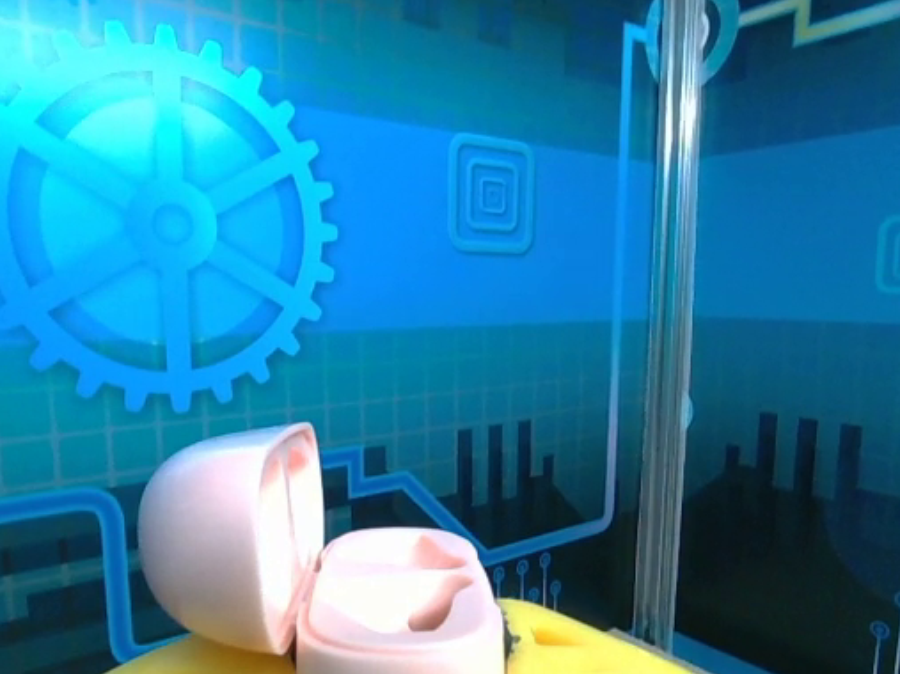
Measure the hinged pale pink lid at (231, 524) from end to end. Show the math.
True span ~ 2.4 cm
Edge pixels: (231, 435), (231, 644)
Span in the image = 644 - 435 = 209 px
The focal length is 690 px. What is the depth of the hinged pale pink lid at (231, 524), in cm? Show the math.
Distance = focal length * true span / span in the image = 690 * 2.4 / 209 = 7.9 cm
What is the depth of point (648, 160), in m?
0.84
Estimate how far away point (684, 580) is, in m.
0.90
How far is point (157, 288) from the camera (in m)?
0.53
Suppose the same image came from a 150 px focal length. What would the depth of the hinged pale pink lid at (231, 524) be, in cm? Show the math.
Distance = focal length * true span / span in the image = 150 * 2.4 / 209 = 1.7 cm
